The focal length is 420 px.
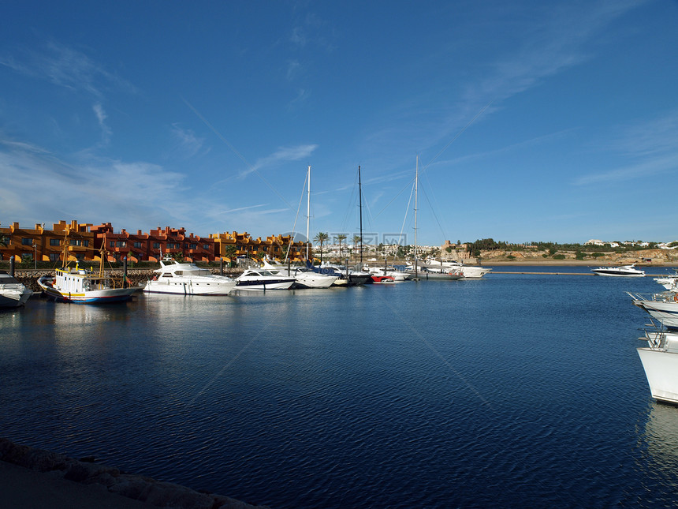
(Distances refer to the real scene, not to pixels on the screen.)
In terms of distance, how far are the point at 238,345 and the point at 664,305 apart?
2523 centimetres

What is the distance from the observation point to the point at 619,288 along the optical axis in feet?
230

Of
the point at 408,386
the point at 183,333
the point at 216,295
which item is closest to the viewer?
the point at 408,386

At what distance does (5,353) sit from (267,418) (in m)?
15.5

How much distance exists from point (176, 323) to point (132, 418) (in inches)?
755

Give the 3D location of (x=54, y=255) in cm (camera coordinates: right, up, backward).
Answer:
(-4920, -14, -7250)

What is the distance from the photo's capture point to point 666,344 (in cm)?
1301

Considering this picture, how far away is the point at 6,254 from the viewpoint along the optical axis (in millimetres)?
67125

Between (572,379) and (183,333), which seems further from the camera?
(183,333)

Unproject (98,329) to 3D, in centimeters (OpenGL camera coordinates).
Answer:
(-1528, -475, -2656)

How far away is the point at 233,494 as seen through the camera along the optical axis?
7949 millimetres

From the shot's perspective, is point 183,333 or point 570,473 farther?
point 183,333

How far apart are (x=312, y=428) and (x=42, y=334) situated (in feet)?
68.8

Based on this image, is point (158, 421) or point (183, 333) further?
point (183, 333)

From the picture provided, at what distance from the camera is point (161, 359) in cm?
1873

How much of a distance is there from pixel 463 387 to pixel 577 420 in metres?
3.77

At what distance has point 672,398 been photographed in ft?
41.5

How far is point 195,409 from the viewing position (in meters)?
12.5

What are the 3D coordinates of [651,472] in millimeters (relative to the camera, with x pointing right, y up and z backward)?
(6823, -4749, -9141)

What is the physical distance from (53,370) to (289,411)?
10.7 m

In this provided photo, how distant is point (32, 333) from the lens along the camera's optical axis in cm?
2478

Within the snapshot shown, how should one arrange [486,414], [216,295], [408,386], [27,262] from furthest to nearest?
[27,262], [216,295], [408,386], [486,414]

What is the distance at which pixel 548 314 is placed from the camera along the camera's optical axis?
36.4m
